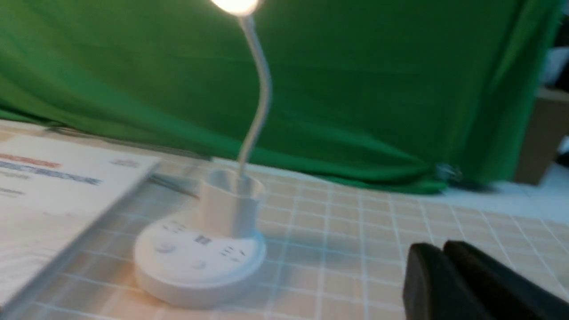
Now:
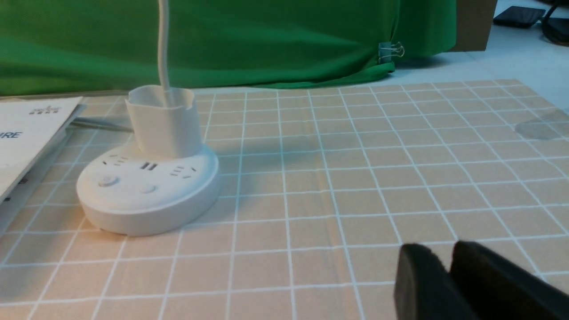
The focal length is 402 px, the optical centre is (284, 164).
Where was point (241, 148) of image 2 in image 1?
[287, 236]
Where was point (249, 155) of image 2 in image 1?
[292, 245]
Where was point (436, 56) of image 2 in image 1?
[489, 183]
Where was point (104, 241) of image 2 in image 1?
[147, 303]
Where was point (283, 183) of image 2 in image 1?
[320, 284]
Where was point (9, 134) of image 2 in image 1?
[90, 180]
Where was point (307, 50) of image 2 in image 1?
[366, 152]
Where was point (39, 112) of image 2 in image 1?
[121, 163]
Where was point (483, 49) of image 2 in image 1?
[537, 184]
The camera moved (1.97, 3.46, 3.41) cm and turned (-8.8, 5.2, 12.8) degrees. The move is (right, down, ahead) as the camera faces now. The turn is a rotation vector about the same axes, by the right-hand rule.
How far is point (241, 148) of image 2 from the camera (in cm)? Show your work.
In image 1: (287, 236)
Lens distortion: small
Without the rotation = (287, 236) rotated by (8.8, -5.2, -12.8) degrees = (260, 176)
Disparity in y = 176 − 148 = 28 px
Pixels from centre = 176 − 164 = 12 px
Depth = (focal length × move down − pixels from centre × move ahead) / disparity = (402 × 3.46 − 12 × 3.41) / 28 = (1390.92 − 40.92) / 28 = 1350 / 28 = 48.2 cm
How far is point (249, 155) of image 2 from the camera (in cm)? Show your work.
In image 1: (292, 245)
Lens distortion: small
Without the rotation = (292, 245) rotated by (8.8, -5.2, -12.8) degrees = (267, 183)
Disparity in y = 183 − 155 = 28 px
Pixels from centre = 183 − 164 = 19 px
Depth = (focal length × move down − pixels from centre × move ahead) / disparity = (402 × 3.46 − 19 × 3.41) / 28 = (1390.92 − 64.79) / 28 = 1326.13 / 28 = 47.4 cm
